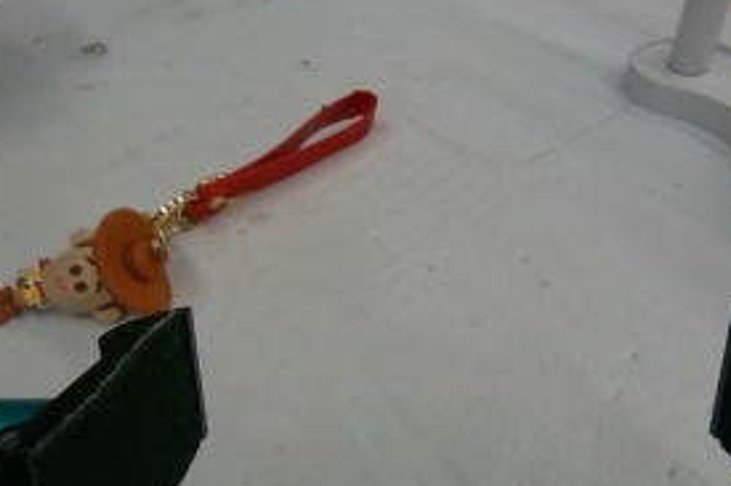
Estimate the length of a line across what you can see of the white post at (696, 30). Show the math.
Actual span: about 2.0 cm
Opposite edges: (678, 25), (719, 37)
Span in pixels = sqrt((719 - 678)^2 + (37 - 25)^2) = 43 px
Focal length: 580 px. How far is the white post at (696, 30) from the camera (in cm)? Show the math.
Distance = focal length * actual span / span in pixels = 580 * 2.0 / 43 = 27.0 cm
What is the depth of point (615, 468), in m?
0.168
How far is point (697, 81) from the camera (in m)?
0.285
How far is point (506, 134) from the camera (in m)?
0.287
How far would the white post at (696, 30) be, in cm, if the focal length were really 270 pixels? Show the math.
Distance = focal length * actual span / span in pixels = 270 * 2.0 / 43 = 12.6 cm
